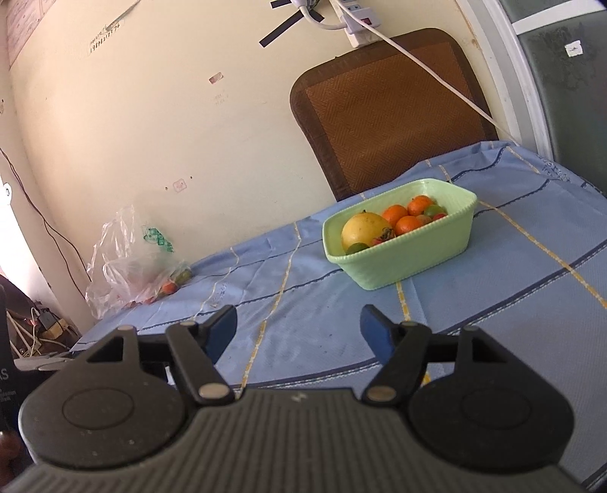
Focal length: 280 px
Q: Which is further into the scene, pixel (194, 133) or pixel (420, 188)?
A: Pixel (194, 133)
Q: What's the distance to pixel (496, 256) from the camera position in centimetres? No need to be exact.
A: 23cm
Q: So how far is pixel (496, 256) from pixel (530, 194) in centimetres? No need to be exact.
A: 15cm
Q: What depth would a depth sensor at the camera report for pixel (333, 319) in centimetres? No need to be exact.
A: 28cm
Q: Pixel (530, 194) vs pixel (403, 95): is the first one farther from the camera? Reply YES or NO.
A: NO
